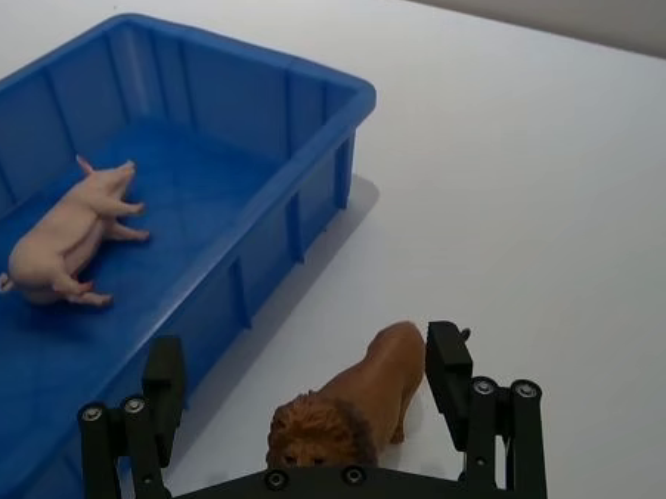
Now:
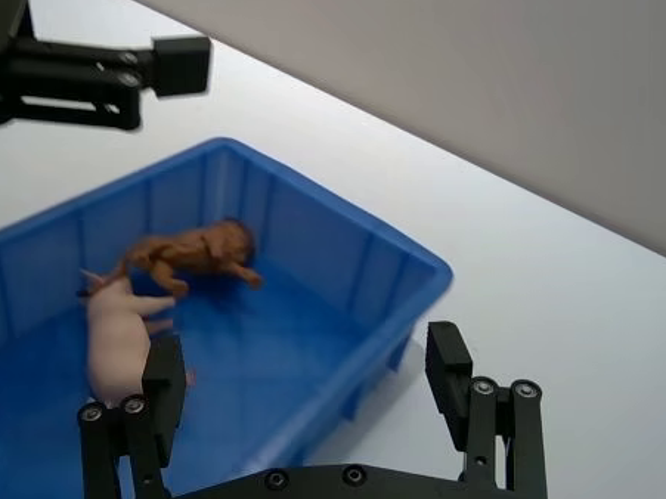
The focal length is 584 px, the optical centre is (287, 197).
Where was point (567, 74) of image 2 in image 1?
out of view
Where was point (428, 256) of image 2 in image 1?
[347, 78]
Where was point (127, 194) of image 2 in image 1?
[24, 86]
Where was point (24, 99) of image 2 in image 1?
out of view
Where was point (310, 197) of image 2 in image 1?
[220, 50]
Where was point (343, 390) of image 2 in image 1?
[259, 218]
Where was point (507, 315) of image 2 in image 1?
[460, 135]
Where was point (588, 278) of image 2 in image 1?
[545, 84]
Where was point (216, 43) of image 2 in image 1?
out of view
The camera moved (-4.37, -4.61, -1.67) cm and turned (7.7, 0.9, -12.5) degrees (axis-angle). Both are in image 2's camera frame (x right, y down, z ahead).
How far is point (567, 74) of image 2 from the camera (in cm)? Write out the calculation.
Match in image 1: out of view, so can't triangulate
Depth by eye ~ 49.0 cm
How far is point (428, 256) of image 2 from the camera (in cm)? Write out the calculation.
Match in image 1: (347, 78)
Lens distortion: small
Corrected for the turn = (347, 78) rotated by (-7.7, -0.9, 12.5) degrees = (352, 172)
Parallax in y = 172 - 256 = -84 px
Pixels from centre = 172 - 197 = -25 px
Depth = (focal length * move down - pixels from centre * move ahead) / parallax = (584 * (-4.61) - (-25) * (-1.67)) / (-84) = (-2692.24 - 41.75) / (-84) = -2733.99 / (-84) = 32.5 cm
